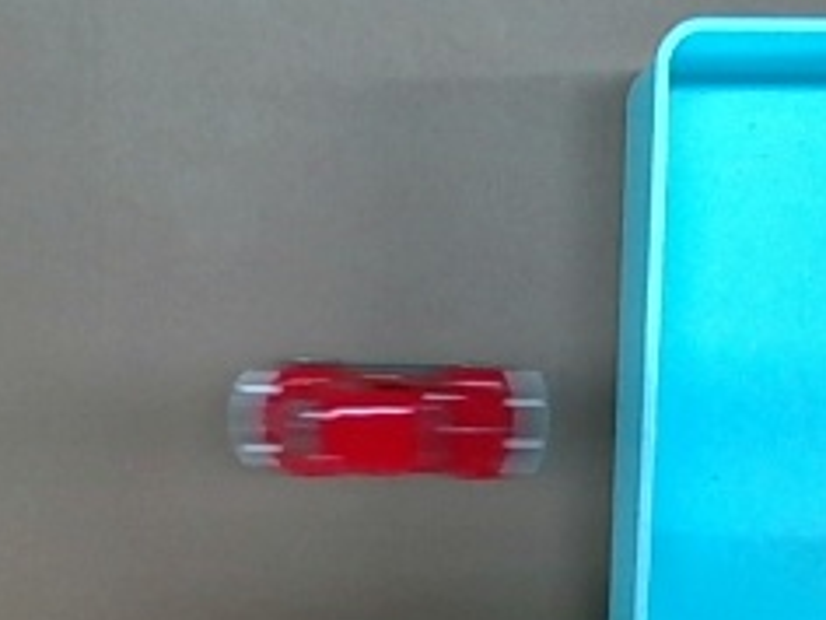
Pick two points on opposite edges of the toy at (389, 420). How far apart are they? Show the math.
Real span ≈ 13.0 cm
Edges: (229, 420), (547, 420)
Apparent span = 547 - 229 = 318 px
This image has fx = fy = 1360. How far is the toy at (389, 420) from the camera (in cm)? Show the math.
Distance = focal length * real span / apparent span = 1360 * 13.0 / 318 = 55.6 cm
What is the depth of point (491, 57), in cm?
52.6
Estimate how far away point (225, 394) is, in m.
0.560
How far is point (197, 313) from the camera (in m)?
0.551
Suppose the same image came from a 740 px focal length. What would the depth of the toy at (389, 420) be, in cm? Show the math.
Distance = focal length * real span / apparent span = 740 * 13.0 / 318 = 30.3 cm
